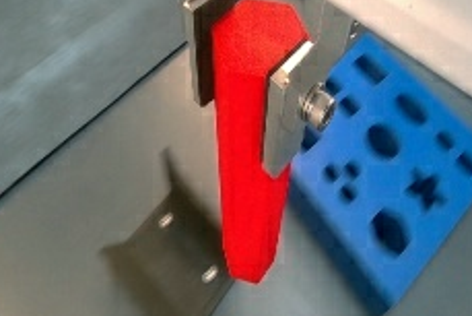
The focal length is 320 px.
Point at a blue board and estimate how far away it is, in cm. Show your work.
Pixel: (392, 172)
Opposite edges: (316, 236), (441, 103)
Size in the image = sqrt((441 - 316)**2 + (236 - 103)**2) = 183 px
Physical size ~ 22.9 cm
Distance from the camera = focal length * physical size / size in the image = 320 * 22.9 / 183 = 40.0 cm
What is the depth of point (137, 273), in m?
0.358
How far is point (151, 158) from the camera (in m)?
0.447
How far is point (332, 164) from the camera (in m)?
0.392
